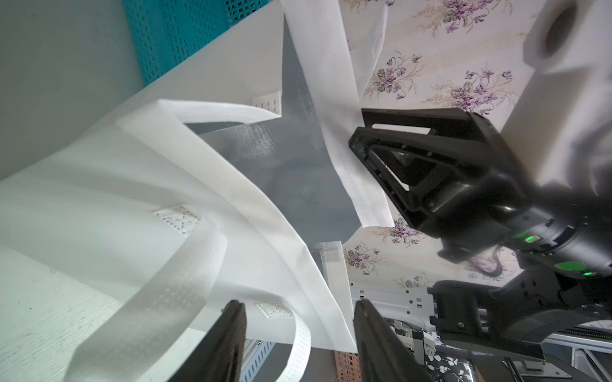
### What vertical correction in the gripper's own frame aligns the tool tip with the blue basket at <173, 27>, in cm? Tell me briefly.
Move 15.0cm up.

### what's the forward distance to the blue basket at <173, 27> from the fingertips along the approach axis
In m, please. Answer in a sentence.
Measured along the approach axis, the fingertips are short of the blue basket at <173, 27> by 0.359m.

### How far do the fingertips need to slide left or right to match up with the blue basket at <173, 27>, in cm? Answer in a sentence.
The lateral offset of the blue basket at <173, 27> from the gripper fingertips is 20.9cm left.

